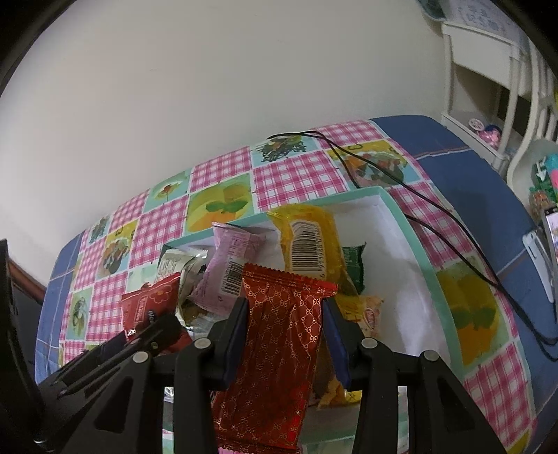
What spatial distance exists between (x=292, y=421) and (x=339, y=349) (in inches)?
1.98

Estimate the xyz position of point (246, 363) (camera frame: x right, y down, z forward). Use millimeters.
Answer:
(-18, 58, 94)

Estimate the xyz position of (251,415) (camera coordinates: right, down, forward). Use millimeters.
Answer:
(-15, 82, 79)

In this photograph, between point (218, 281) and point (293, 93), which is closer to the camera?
point (218, 281)

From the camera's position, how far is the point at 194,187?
35.9 cm

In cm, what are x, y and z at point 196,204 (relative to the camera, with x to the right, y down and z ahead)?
(-14.2, -6.9, 32.9)

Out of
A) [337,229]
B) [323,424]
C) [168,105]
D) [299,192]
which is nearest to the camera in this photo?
[323,424]

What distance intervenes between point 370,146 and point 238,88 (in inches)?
10.44

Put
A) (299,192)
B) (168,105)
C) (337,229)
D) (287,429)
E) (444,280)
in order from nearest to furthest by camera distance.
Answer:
(287,429), (444,280), (337,229), (299,192), (168,105)

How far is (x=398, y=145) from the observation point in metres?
0.30

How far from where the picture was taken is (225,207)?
0.30m

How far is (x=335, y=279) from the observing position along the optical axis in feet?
0.47

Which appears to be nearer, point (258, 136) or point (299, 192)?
point (299, 192)

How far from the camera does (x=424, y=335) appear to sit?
0.500ft

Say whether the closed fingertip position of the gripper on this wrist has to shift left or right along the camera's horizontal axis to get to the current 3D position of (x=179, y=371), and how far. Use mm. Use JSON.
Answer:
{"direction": "left", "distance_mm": 35}

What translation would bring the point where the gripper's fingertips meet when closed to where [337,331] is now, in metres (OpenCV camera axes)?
(0.022, -0.001, -0.046)

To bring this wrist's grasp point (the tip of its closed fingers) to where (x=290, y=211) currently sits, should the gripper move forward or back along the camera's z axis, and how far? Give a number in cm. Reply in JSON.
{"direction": "forward", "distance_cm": 4.7}

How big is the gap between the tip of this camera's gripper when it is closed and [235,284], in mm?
84

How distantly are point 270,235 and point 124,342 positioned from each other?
19.5 cm

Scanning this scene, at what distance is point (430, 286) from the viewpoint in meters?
0.16

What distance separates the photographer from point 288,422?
8.0 cm

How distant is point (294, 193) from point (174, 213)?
20.9cm

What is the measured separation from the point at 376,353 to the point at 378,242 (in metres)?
0.17

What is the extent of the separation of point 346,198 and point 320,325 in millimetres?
172

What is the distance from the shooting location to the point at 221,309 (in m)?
0.20

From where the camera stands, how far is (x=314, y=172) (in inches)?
11.86

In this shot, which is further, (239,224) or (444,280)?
(239,224)
